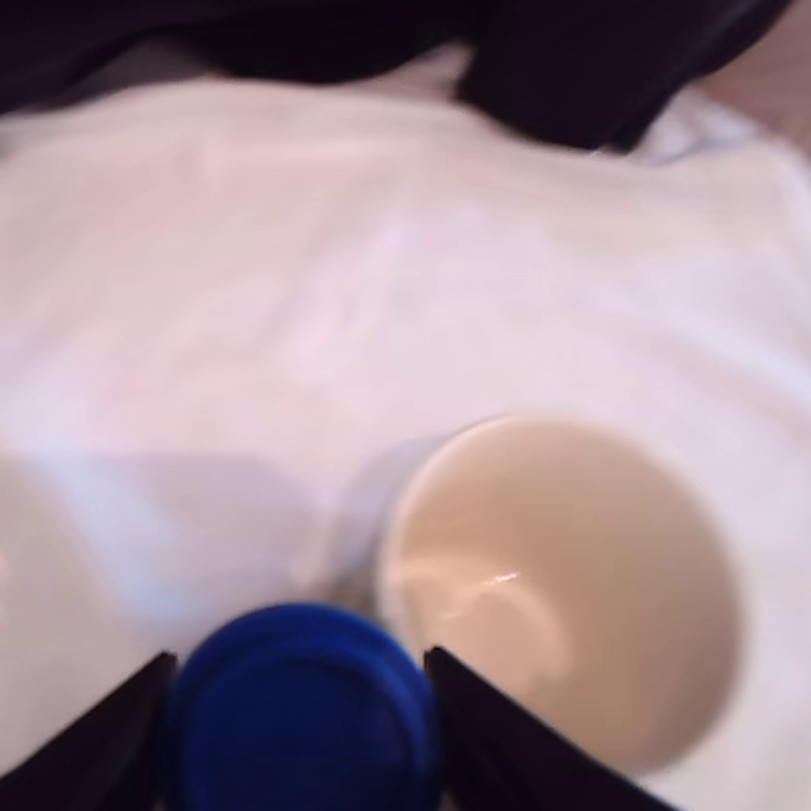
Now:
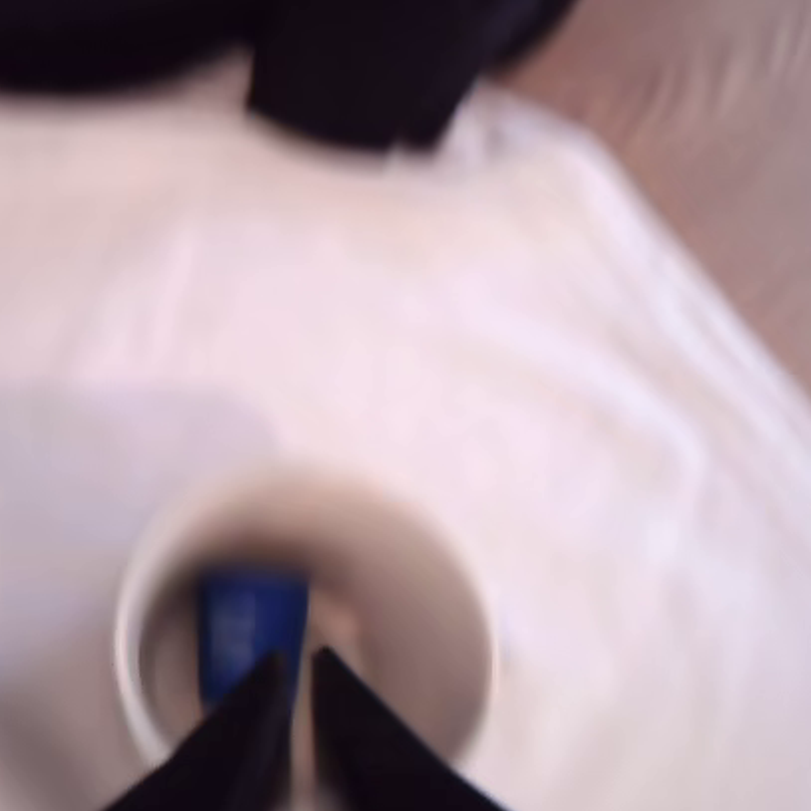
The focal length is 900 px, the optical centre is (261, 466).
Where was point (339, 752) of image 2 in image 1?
on the gripper
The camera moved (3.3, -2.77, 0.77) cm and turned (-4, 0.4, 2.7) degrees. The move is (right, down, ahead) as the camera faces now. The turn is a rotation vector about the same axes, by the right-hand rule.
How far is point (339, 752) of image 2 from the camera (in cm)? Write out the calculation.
Same point in image 1: it moves with the camera, so can't triangulate
Depth by eye ~ 10.1 cm
